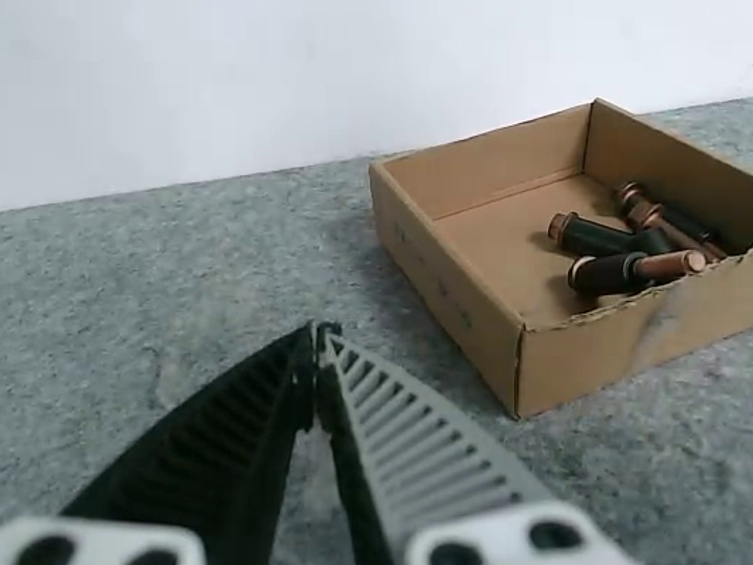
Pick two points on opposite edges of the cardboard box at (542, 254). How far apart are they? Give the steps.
Physical span ≈ 16.0 cm
Opposite edges: (423, 301), (749, 174)
Apparent span = √((749 - 423)² + (301 - 174)²) = 350 px
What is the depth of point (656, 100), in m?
0.468
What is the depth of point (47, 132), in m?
0.448
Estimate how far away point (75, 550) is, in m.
0.073
